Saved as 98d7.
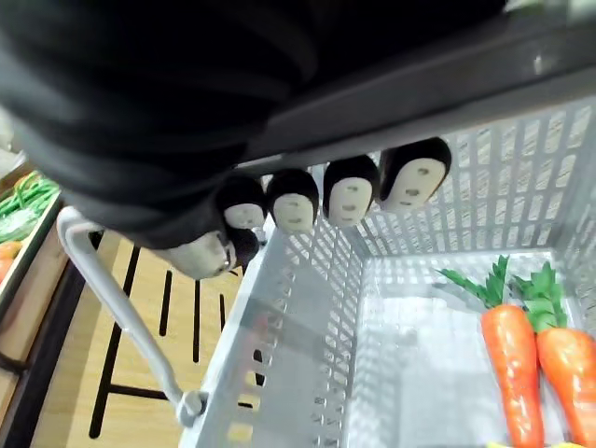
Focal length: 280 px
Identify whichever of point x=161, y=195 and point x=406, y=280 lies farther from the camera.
point x=406, y=280

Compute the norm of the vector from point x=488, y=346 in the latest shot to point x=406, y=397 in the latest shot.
9.3 cm

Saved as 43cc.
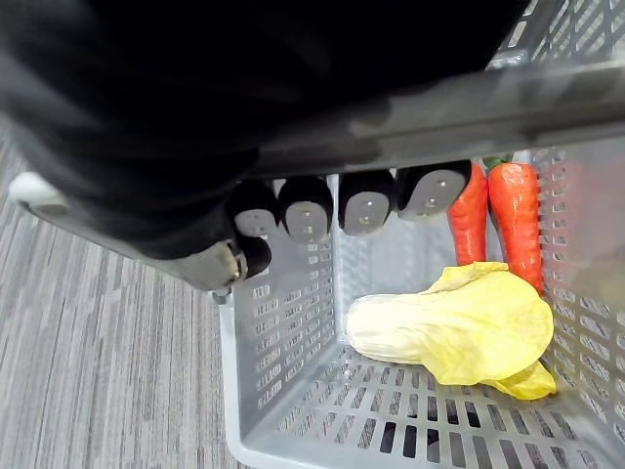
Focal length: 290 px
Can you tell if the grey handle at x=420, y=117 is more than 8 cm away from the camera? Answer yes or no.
no

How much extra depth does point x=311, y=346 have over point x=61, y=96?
26.1 cm

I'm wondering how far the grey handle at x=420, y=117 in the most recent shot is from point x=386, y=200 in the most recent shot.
2.7 cm

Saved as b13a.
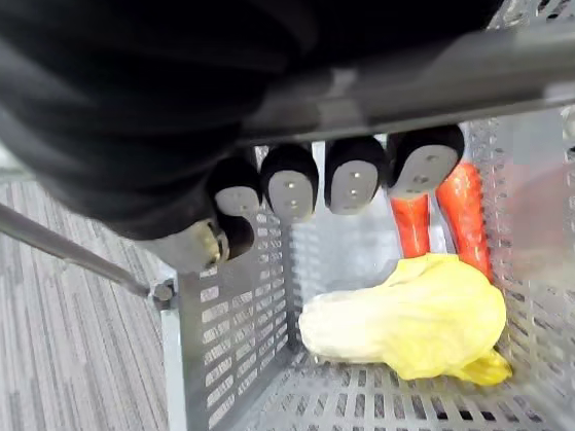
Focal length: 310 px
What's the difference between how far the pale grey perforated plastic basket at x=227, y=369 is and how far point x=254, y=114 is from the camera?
15.6 cm

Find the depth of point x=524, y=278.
24.1 cm

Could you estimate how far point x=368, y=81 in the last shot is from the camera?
6.7 cm

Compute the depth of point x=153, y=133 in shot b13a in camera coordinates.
5.8 cm

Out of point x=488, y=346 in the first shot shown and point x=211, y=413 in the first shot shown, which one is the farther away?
point x=488, y=346 in the first shot shown

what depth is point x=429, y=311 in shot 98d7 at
31.5 cm

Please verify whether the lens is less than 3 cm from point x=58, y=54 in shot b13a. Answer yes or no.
no

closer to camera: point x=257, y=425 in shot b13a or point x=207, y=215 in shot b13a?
point x=207, y=215 in shot b13a

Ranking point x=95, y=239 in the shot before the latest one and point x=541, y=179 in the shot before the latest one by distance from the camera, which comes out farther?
point x=541, y=179 in the shot before the latest one

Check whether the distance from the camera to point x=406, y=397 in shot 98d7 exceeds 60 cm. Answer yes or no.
no

